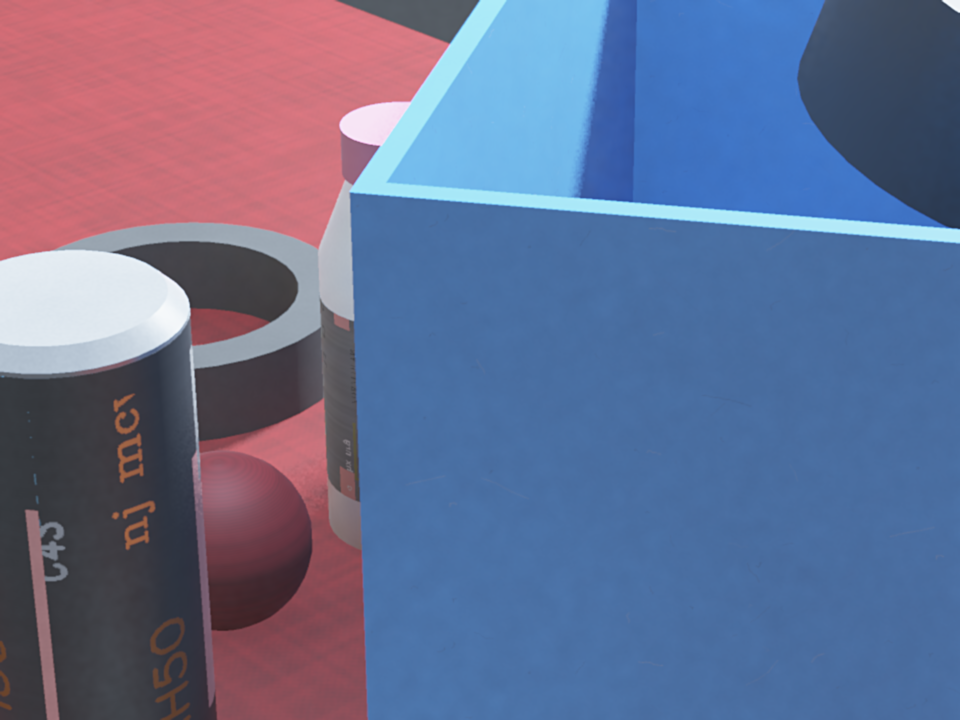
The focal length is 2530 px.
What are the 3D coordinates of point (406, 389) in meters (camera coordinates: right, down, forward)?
(-0.014, 0.006, 0.487)

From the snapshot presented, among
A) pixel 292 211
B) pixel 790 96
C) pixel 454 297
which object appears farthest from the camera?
pixel 292 211

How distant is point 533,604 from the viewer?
503 mm

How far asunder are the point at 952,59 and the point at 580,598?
0.156m

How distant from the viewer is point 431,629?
20.12 inches

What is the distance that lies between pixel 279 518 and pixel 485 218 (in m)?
0.181

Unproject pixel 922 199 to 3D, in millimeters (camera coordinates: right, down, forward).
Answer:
(102, -37, 581)

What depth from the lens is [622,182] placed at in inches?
29.85

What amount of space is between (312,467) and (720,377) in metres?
0.270

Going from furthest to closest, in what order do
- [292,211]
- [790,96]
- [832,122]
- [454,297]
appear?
[292,211] > [790,96] > [832,122] > [454,297]

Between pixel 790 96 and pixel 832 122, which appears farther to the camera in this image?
pixel 790 96

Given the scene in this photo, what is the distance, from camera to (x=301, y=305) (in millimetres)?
763

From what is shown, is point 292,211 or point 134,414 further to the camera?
point 292,211

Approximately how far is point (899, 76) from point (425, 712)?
182 mm

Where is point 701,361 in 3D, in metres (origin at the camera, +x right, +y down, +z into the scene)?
(0.041, 0.000, 0.470)

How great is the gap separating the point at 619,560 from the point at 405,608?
47 millimetres

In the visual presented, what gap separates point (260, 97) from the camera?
984 millimetres

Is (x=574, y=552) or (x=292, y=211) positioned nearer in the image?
(x=574, y=552)

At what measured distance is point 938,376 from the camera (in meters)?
0.461

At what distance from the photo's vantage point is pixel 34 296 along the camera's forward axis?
0.515 meters

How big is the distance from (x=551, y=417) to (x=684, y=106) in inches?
11.79

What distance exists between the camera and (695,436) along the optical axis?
1.567ft

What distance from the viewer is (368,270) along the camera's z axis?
1.565ft
